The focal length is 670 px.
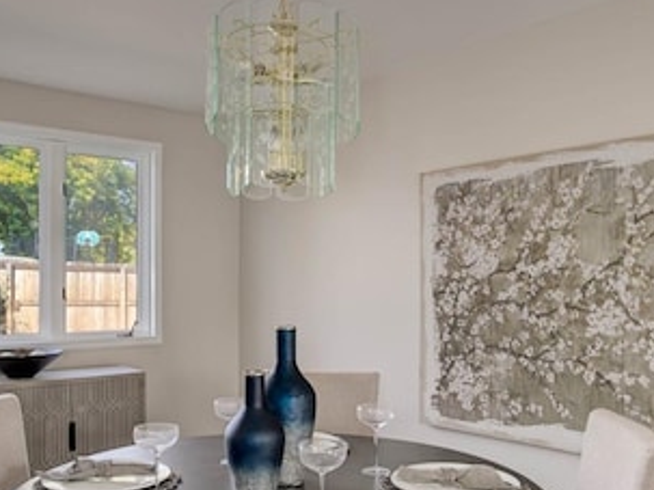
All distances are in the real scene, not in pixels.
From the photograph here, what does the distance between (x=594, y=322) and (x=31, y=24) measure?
2641 millimetres

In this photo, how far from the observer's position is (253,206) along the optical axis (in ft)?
14.7

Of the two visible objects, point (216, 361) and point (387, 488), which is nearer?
point (387, 488)

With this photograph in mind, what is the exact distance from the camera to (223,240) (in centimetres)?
451

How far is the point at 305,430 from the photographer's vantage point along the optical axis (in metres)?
1.76

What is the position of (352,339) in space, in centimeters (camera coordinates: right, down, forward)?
(14, 54, 366)

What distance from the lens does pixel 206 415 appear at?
14.2ft

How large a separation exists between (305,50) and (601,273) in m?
1.42

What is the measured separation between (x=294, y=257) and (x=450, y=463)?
2305 mm

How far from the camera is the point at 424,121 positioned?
338 centimetres

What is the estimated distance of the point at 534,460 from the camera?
2.79 meters

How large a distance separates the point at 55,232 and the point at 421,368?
2.23m

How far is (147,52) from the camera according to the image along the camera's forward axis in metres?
3.27

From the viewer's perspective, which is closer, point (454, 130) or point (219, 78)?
point (219, 78)

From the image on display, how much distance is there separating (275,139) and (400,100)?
1645mm

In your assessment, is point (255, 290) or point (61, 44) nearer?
point (61, 44)

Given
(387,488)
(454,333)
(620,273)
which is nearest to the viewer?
(387,488)

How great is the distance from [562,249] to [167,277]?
250 centimetres

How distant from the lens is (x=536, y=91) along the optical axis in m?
2.91

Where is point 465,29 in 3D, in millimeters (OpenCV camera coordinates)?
(601, -929, 3007)

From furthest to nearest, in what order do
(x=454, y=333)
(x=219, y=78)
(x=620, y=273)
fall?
(x=454, y=333) → (x=620, y=273) → (x=219, y=78)

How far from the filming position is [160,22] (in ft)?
9.57

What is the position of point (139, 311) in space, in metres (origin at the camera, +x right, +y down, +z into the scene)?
(-1.19, 0.43, 4.19)
